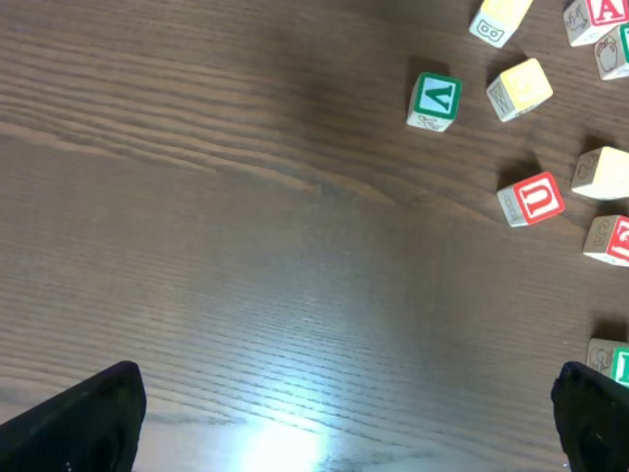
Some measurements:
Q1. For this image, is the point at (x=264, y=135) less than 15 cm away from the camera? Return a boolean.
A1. false

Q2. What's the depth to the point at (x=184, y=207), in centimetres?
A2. around 33.0 cm

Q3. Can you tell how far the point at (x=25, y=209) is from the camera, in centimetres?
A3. around 33.6 cm

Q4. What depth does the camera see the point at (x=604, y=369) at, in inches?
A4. around 11.4 in

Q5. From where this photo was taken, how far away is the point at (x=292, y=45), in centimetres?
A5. around 33.1 cm

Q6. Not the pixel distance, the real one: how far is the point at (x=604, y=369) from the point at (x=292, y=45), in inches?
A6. around 13.2 in

